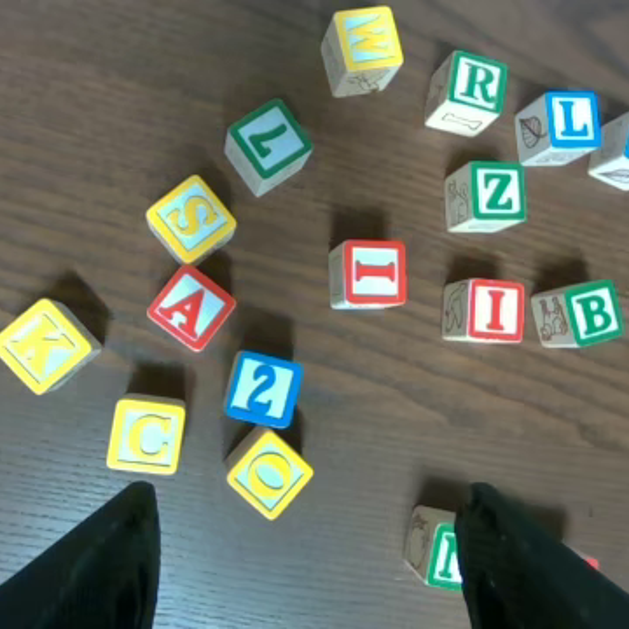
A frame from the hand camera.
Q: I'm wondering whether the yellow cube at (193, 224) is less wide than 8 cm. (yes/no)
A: Yes
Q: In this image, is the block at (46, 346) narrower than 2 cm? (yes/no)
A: No
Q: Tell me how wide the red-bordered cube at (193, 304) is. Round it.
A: 3 cm
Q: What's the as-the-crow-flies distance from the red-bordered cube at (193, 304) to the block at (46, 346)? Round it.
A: 6 cm
